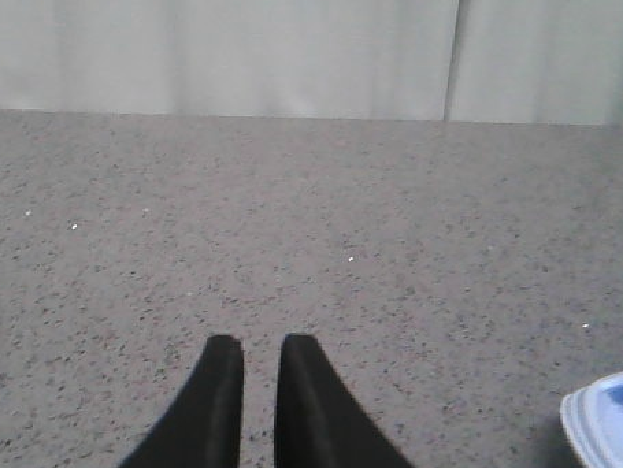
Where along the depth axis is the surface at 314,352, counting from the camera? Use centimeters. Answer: 10.8
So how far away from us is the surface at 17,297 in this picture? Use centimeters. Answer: 33.9
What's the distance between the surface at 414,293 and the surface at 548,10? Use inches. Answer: 14.5
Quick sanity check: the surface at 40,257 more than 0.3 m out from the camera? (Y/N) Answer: Y.
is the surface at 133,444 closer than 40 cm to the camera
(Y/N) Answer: Y.
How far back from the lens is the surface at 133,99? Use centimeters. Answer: 57.6
